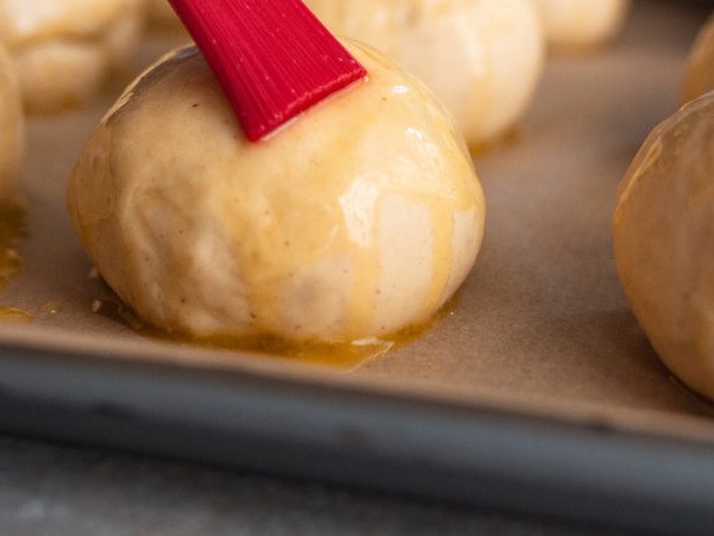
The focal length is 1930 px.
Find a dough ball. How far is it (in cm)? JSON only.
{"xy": [277, 209], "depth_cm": 33.0}
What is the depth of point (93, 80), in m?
0.47
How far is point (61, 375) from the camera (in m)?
0.30
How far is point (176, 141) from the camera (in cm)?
33.6
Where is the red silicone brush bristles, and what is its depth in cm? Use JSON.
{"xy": [243, 17], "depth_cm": 33.7}
